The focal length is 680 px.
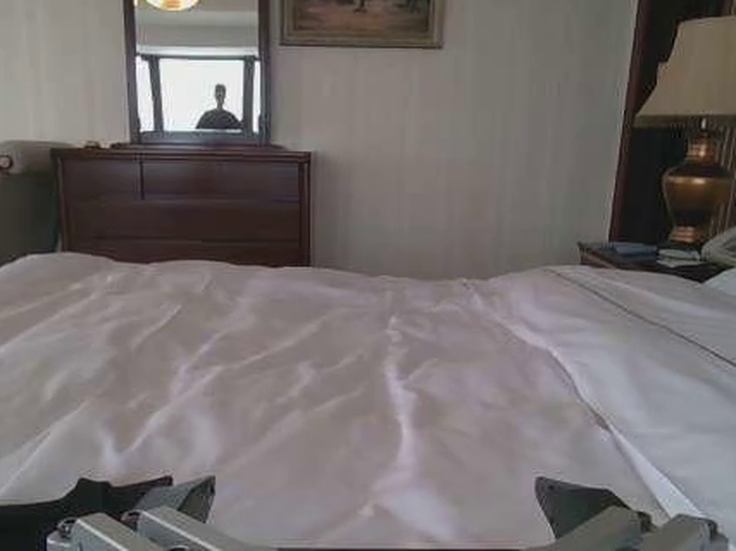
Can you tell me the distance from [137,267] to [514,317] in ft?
2.687

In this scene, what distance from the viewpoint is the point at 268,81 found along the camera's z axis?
3.377 m

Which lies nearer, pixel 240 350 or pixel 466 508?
pixel 466 508

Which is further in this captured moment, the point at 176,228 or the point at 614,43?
the point at 614,43

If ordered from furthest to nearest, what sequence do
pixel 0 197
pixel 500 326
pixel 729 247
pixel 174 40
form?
pixel 174 40 → pixel 0 197 → pixel 729 247 → pixel 500 326

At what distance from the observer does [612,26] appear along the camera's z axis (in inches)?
134.71

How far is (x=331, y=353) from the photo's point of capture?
0.990 m

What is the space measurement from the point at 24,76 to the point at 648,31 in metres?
3.018

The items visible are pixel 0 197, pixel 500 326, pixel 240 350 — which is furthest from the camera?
pixel 0 197

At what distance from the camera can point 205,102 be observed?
3385 millimetres

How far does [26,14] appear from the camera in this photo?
10.833 ft

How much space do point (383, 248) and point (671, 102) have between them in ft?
5.541

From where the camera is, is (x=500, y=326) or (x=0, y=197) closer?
(x=500, y=326)

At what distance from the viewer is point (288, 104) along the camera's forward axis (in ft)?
11.259

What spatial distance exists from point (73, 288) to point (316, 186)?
2271mm

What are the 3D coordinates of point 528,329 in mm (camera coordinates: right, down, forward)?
(261, 91, 1110)

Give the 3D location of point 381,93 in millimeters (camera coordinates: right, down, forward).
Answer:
(65, -896, 3442)

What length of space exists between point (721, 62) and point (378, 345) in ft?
5.455

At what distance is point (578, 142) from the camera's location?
3.515 metres

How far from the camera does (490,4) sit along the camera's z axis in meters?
3.384

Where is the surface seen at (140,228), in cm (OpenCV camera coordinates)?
(-102.9, -21.1, 303.9)

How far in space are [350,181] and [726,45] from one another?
6.022ft

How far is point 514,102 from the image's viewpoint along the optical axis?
11.390ft
